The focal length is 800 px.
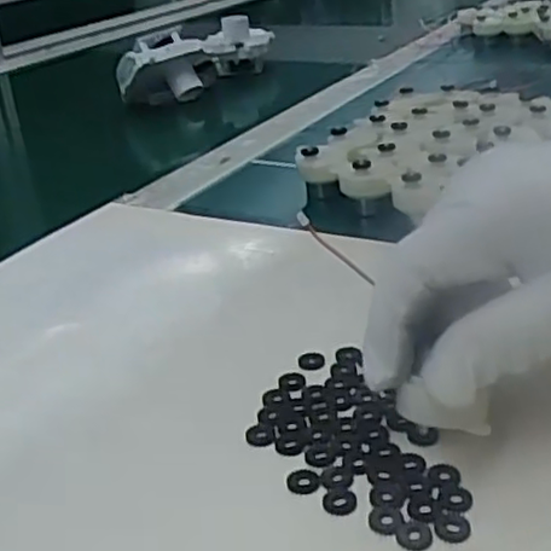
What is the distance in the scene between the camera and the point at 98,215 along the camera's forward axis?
47.6 cm

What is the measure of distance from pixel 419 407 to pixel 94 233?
255mm

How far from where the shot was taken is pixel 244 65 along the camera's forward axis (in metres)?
0.789

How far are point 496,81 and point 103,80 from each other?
0.474m

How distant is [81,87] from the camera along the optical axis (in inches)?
36.87

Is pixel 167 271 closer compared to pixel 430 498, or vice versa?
pixel 430 498

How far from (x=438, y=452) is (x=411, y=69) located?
553 millimetres

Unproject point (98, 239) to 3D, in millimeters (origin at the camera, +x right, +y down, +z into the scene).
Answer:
(-99, -20, 456)

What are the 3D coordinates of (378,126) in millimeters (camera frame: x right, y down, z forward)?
(67, -97, 514)

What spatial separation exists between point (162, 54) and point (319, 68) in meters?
0.213

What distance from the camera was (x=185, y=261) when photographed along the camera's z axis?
439mm

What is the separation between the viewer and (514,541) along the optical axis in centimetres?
22.9

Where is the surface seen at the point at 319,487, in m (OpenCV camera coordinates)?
(0.014, 0.069, 0.258)

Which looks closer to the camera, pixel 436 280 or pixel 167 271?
pixel 436 280

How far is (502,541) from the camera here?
230 millimetres

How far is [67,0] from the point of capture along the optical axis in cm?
150.0

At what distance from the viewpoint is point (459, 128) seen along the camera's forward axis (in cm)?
49.0

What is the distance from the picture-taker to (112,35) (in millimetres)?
1049

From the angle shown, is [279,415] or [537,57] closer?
[279,415]

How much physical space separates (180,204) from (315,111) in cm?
20.2

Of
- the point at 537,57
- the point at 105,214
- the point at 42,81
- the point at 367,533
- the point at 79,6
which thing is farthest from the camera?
the point at 79,6

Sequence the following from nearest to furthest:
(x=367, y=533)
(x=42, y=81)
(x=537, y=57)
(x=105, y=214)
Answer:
(x=367, y=533) → (x=105, y=214) → (x=537, y=57) → (x=42, y=81)

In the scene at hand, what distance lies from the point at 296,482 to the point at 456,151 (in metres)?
0.258
